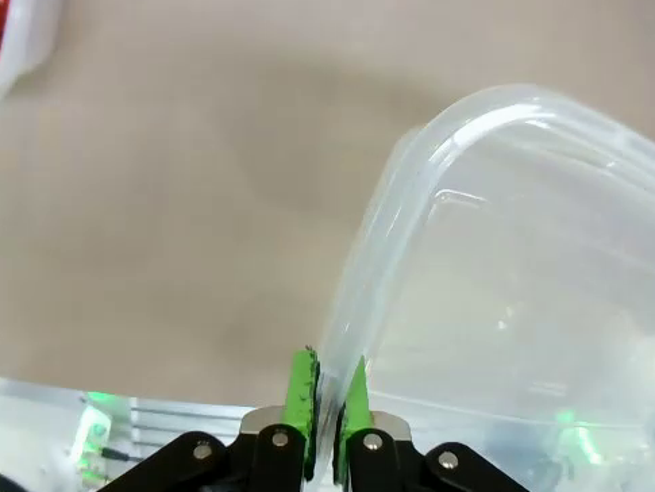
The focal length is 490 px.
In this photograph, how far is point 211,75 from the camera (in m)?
0.292

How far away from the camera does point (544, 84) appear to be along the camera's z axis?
32.2 centimetres

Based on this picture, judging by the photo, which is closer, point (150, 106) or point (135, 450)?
point (150, 106)

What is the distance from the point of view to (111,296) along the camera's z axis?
0.340 meters

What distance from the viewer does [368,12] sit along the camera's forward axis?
0.290m

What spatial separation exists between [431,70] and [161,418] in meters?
0.501

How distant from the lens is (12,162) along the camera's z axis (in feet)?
0.957

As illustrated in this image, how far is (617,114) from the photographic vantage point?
1.107 ft

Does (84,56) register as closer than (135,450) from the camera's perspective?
Yes

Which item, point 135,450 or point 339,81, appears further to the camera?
point 135,450

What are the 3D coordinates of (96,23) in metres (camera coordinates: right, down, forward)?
(-0.146, -0.145, 0.268)

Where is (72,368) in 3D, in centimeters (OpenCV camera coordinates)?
(-21.1, 10.0, 35.9)

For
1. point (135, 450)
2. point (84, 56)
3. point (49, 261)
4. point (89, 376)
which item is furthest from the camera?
point (135, 450)

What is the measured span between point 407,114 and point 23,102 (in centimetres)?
26.1

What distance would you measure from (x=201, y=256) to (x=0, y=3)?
0.217m

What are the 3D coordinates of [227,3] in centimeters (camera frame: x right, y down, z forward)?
(-6.0, -15.2, 27.6)

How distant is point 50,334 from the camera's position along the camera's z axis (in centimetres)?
34.5

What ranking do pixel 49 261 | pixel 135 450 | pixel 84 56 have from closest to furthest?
pixel 84 56, pixel 49 261, pixel 135 450

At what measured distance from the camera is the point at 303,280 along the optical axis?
1.168 ft

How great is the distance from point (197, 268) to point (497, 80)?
251mm

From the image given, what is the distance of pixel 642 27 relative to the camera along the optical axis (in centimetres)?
31.1

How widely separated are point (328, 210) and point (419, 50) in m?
0.125

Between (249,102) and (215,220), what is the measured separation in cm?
8.4
